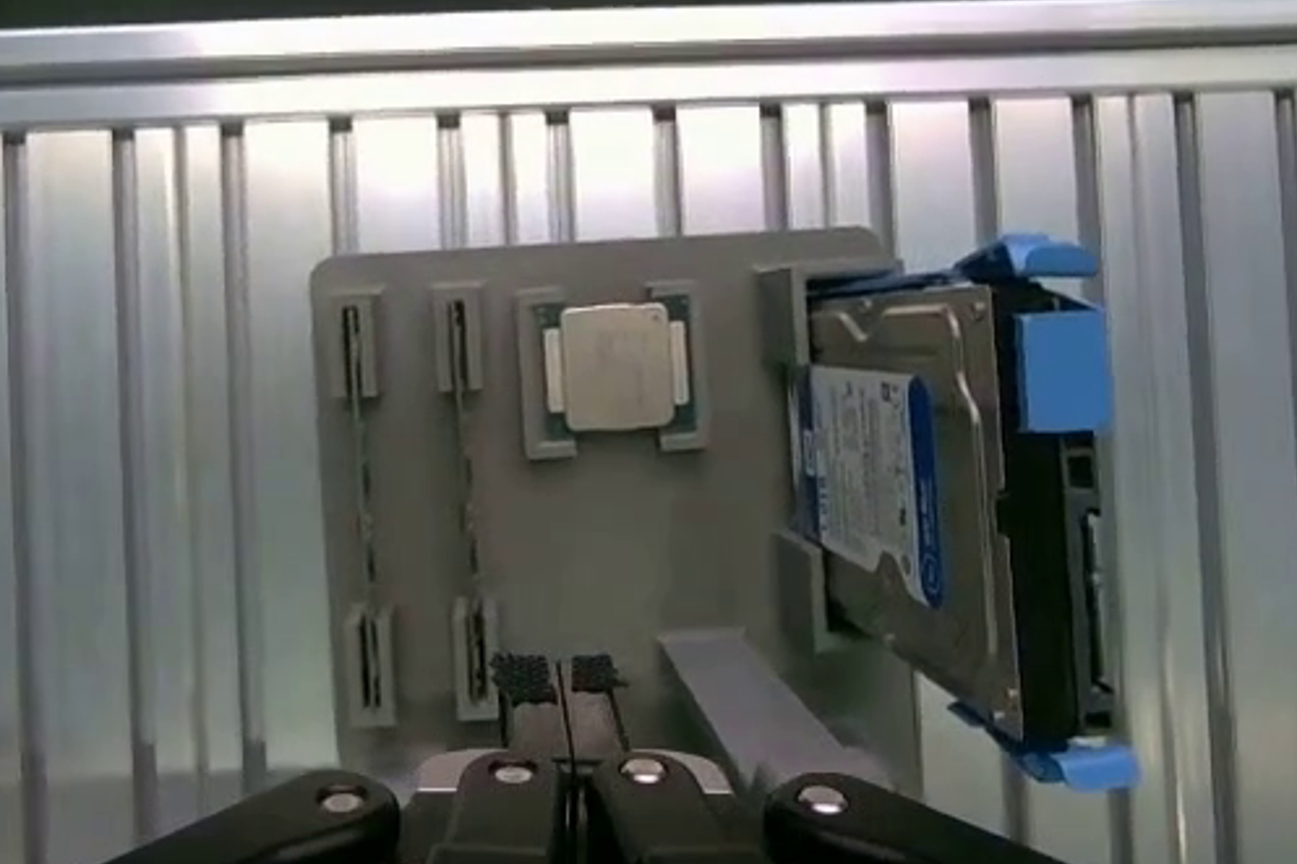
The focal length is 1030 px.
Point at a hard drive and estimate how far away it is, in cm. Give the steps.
Pixel: (953, 390)
Edge pixels: (950, 272), (957, 698)
Apparent size = √((957 − 950)² + (698 − 272)²) = 426 px
True size ≈ 10.4 cm
Depth = focal length × true size ÷ apparent size = 1030 × 10.4 ÷ 426 = 25.1 cm
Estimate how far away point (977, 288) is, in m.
0.232
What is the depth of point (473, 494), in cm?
36.5
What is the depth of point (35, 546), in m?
0.369
